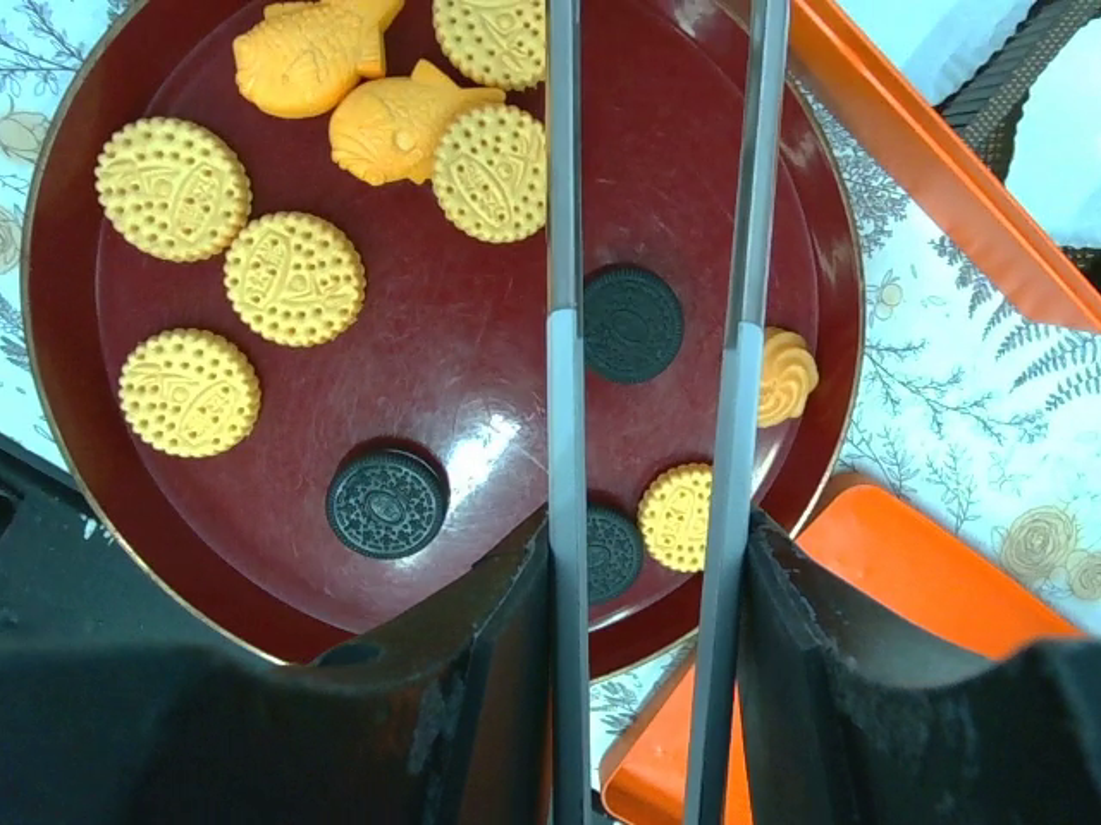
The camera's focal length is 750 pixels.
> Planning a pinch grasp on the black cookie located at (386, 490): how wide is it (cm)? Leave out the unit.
4.5
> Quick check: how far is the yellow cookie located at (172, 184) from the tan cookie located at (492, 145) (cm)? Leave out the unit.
11.1
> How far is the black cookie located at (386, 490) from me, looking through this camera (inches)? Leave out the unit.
11.5
